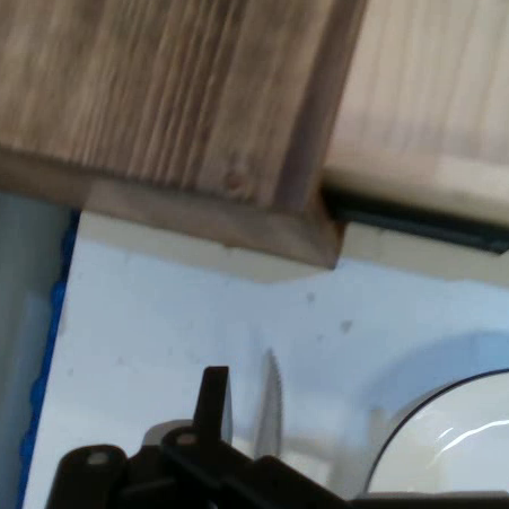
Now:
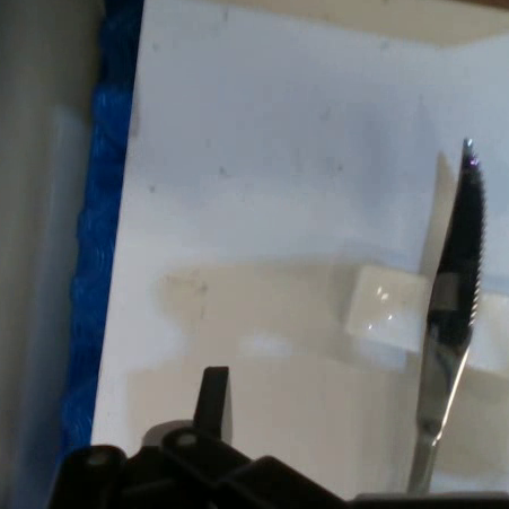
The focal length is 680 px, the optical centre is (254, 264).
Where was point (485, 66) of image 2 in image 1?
[290, 297]
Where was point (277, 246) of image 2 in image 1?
[154, 416]
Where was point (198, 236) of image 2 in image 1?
[99, 407]
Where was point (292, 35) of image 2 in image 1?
[170, 272]
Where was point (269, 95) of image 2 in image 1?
[153, 310]
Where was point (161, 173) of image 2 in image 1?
[77, 361]
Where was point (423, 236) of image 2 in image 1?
[252, 411]
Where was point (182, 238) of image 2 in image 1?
[88, 409]
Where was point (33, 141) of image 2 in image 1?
out of view
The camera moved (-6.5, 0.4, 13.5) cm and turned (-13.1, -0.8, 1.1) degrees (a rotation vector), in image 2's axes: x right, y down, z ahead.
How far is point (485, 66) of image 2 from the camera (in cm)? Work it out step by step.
Same point in image 1: (290, 297)
Lens distortion: small
Corrected for the turn = (290, 297) rotated by (13.1, 0.8, -1.1) degrees = (299, 139)
Shift in x = 299 - 485 = -186 px
Pixels from centre = 299 - 254 = 45 px
Depth = (focal length * move right - pixels from centre * move ahead) / shift = (680 * (-6.5) - 45 * 13.5) / (-186) = (-4420 - 607.5) / (-186) = -5027.5 / (-186) = 27.0 cm
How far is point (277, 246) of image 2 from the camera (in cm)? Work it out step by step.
Same point in image 1: (154, 416)
Lens distortion: small
Corrected for the turn = (154, 416) rotated by (13.1, 0.8, -1.1) degrees = (167, 260)
Shift in x = 167 - 277 = -110 px
Pixels from centre = 167 - 254 = -87 px
Depth = (focal length * move right - pixels from centre * move ahead) / shift = (680 * (-6.5) - (-87) * 13.5) / (-110) = (-4420 - (-1174.5)) / (-110) = -3245.5 / (-110) = 29.5 cm
